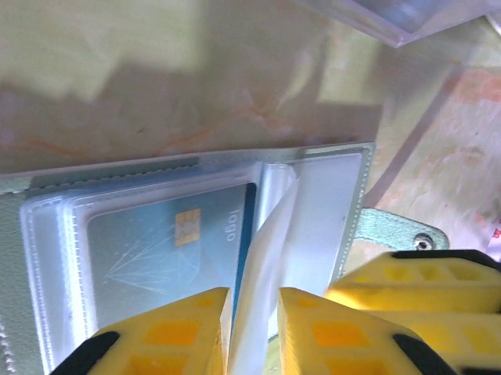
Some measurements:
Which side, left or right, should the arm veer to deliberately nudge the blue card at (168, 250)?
Left.
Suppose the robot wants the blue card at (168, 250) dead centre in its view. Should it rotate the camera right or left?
Left.
